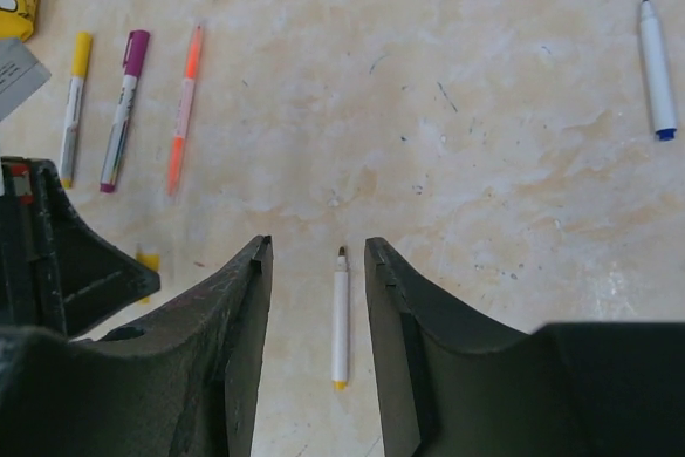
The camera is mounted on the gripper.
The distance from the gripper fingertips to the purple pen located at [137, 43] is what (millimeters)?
317mm.

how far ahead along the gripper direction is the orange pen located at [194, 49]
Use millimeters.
It's 242mm.

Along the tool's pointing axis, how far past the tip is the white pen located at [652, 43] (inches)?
Something like 5.9in.

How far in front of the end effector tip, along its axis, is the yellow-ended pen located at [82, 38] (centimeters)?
Something like 28.5cm.

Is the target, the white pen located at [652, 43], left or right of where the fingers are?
Right, as far as I can tell.

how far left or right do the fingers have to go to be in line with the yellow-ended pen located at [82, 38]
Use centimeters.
Looks like 21.8cm to the left.

